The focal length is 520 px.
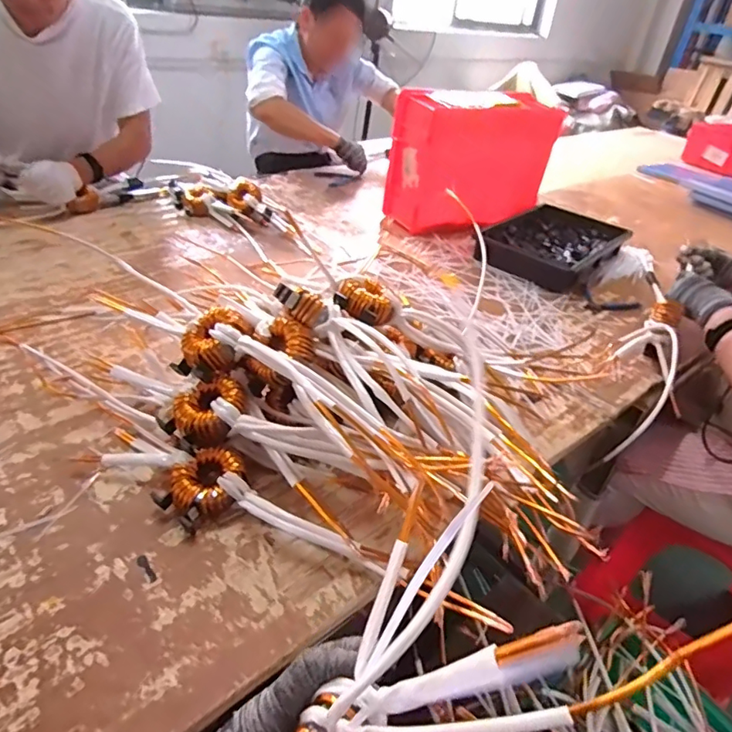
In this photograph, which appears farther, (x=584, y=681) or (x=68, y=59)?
(x=68, y=59)

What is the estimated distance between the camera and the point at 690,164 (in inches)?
80.39

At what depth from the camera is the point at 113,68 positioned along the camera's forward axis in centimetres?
116.4

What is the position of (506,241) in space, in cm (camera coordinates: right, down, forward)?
(31.4, -27.8, 116.1)

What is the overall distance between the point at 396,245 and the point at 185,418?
762 mm

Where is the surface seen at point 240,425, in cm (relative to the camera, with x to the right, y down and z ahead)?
(-13.4, 6.3, 55.4)

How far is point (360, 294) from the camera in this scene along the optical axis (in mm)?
661

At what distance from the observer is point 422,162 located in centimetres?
114.3

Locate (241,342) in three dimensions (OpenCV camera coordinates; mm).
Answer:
(-138, -26, 576)

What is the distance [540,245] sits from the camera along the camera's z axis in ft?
3.932

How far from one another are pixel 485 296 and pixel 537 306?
10.1 cm

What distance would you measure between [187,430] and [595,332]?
0.738 metres

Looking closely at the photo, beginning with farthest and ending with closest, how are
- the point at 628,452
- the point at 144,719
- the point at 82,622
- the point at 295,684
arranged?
the point at 628,452 > the point at 82,622 > the point at 144,719 > the point at 295,684

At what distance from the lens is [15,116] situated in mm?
1090

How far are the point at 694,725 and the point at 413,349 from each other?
663 mm

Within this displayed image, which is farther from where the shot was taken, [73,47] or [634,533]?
[634,533]

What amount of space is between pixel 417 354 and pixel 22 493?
498mm

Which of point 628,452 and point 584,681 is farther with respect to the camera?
point 628,452

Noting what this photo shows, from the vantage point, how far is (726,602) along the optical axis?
4.036 ft

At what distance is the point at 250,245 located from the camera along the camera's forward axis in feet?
3.647

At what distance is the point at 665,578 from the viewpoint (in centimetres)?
128.4

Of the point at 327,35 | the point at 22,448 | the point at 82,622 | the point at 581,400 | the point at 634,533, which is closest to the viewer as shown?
the point at 82,622

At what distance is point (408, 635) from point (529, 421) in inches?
20.05
